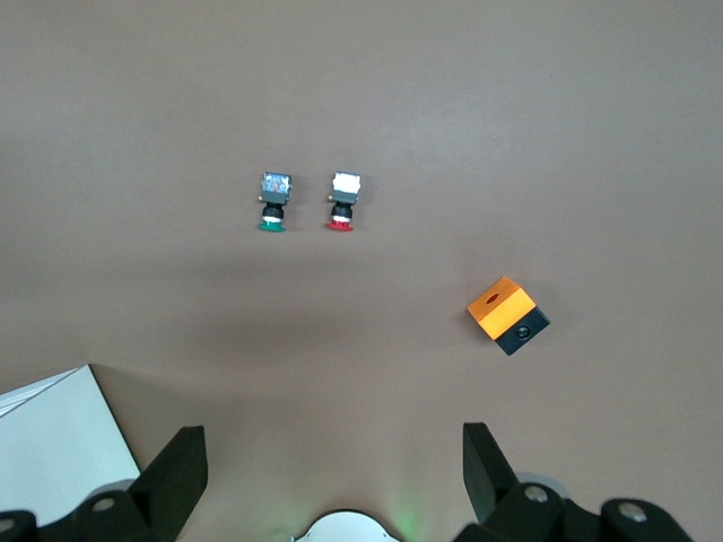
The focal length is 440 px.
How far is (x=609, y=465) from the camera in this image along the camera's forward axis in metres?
0.693

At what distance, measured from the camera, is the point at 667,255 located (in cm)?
62.4

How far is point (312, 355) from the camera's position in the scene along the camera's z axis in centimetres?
66.7

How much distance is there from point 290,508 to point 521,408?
0.411 metres

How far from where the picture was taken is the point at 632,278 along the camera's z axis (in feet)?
2.074

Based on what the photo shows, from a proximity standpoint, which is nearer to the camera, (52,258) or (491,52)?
(491,52)

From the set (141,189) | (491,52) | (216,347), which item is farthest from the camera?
(216,347)

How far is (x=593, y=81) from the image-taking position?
0.581 metres

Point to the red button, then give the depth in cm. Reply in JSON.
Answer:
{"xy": [342, 203], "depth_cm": 60.6}

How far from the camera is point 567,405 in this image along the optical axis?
67.4 cm

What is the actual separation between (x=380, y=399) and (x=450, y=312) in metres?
0.175

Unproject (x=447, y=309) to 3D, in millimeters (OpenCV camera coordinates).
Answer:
(124, 55, 648)

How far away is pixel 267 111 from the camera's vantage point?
1.966 feet

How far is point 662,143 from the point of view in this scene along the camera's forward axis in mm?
594

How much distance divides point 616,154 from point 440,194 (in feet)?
0.813

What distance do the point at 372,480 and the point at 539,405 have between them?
0.292 meters

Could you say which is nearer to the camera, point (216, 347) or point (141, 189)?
point (141, 189)

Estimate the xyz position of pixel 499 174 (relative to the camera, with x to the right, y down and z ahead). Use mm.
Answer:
(189, -137, 608)
